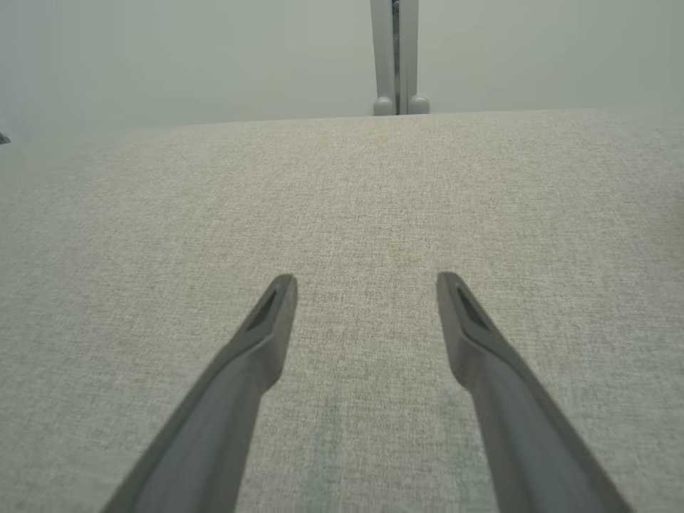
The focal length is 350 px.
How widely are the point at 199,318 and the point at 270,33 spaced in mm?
640

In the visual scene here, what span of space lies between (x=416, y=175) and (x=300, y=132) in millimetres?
138

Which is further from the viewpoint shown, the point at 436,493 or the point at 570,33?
the point at 570,33

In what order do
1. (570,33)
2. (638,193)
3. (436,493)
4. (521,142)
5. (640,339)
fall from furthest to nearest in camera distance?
(570,33) > (521,142) > (638,193) > (640,339) > (436,493)

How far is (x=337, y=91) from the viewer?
2.309 feet

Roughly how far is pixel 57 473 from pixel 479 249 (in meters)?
0.226

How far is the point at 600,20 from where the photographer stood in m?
0.533

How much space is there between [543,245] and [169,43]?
30.94 inches

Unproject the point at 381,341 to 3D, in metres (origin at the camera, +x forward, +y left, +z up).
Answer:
(0.165, -0.019, -0.040)

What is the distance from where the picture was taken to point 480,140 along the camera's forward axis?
28.7 centimetres

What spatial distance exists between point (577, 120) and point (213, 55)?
664mm

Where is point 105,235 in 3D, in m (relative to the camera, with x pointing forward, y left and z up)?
(0.250, 0.167, 0.015)

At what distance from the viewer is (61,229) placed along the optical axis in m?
0.264

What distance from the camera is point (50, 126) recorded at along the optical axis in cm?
87.0

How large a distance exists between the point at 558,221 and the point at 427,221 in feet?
0.252

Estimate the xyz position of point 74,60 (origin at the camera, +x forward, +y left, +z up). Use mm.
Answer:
(737, 570, 418)

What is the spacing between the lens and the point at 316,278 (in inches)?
7.69

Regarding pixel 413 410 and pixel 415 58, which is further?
pixel 415 58

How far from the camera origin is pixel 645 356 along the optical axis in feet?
0.474

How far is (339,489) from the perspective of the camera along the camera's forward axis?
0.130 metres

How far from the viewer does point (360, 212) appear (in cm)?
23.0

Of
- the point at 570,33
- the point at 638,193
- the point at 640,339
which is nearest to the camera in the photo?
the point at 640,339

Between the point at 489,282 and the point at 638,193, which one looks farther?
the point at 638,193
